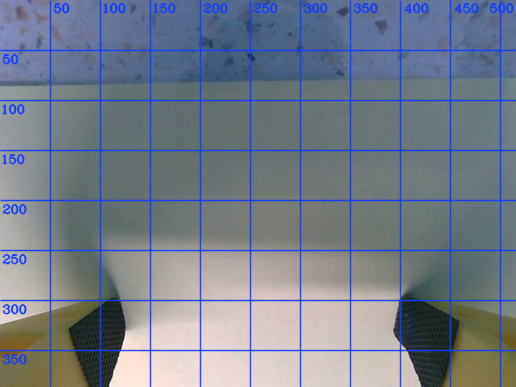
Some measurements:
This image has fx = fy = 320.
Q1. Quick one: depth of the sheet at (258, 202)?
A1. 8.1 cm.

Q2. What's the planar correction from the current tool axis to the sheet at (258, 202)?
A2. Left by 0.2 cm, up by 3.5 cm.

